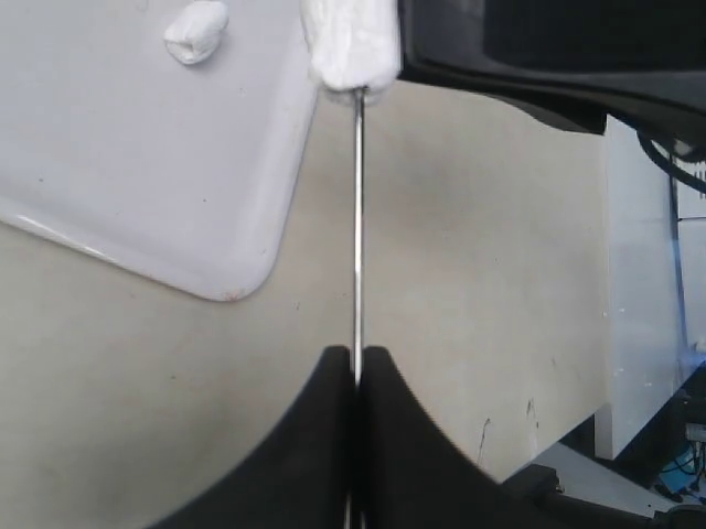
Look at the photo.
How far apart are the point at <223, 471> and the point at <461, 335> in real space, point to point? 24.5 cm.
how about the point at <164, 121>, is it farther than 10 cm from the camera Yes.
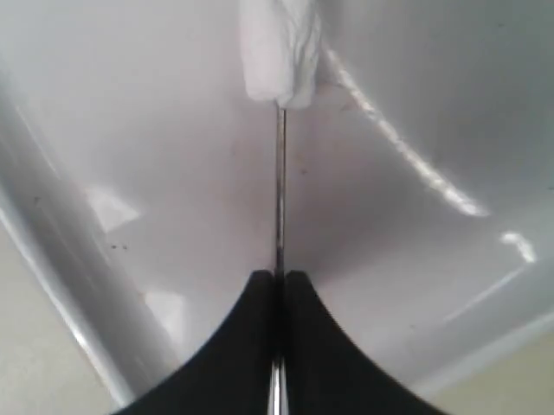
How far apart are the point at <147, 302> and the point at <26, 333> in real space, point to point? 3.5 cm.
how about the point at <191, 276>, is it farther than 20 cm from the camera No.
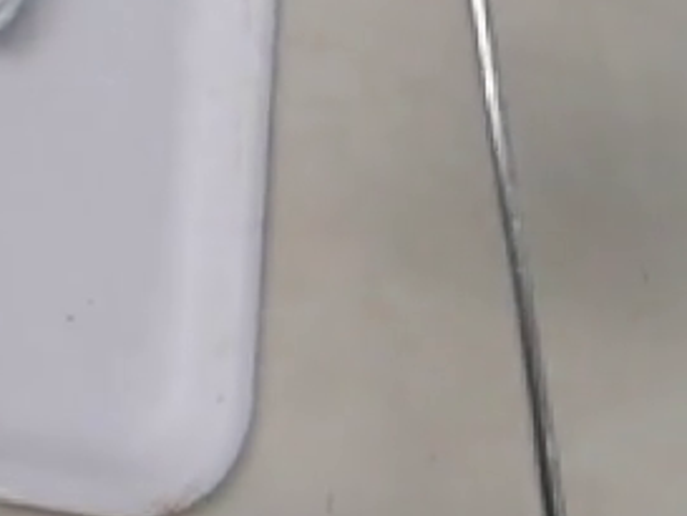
How far apart are the point at <330, 288> and the point at <59, 127> in real space, point to point? 8.0 cm.
how about the point at <504, 285>, is it farther than 20 cm from the camera Yes.
